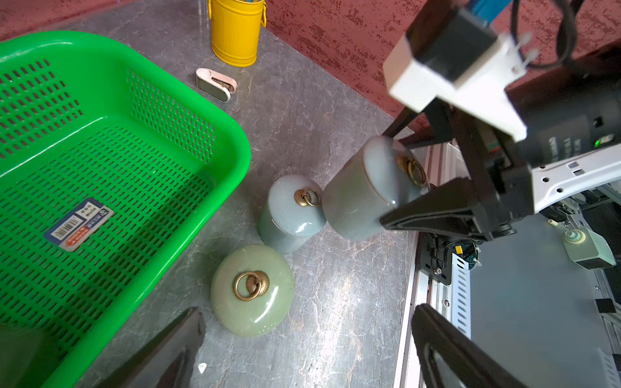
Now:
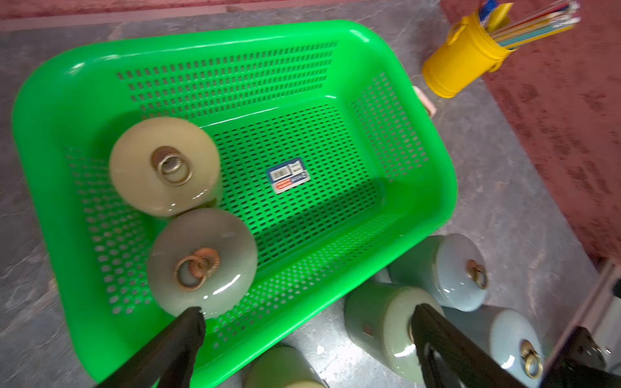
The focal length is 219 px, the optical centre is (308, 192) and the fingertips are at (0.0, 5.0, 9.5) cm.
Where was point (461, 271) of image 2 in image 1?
[294, 206]
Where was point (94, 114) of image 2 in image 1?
out of view
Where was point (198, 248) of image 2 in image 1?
out of view
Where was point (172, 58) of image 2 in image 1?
out of view
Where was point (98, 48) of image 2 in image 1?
out of view
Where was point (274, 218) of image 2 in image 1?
[80, 279]
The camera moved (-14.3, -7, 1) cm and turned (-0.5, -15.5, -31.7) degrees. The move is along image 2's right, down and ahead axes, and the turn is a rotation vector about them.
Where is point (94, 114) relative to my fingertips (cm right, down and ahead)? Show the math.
In image 1: out of view, so can't triangulate
Depth by eye ≈ 19.7 cm
Right of the camera ≈ -19.4 cm
Down from the camera ≈ -6.6 cm
Offset = (right, down, depth) - fingertips = (-19.4, -6.6, 19.7) - (0.0, 5.0, 9.5) = (-19.4, -11.6, 10.2) cm
Would the fingertips close on that exact spot? no
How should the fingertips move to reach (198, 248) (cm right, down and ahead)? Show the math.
In image 1: out of view, so can't triangulate
Depth by eye ≈ 16.8 cm
Right of the camera ≈ -8.4 cm
Down from the camera ≈ 4.1 cm
Offset = (right, down, depth) - fingertips = (-8.4, 4.1, 16.8) - (0.0, 5.0, 9.5) = (-8.4, -0.9, 7.3) cm
Would the fingertips close on that exact spot? no
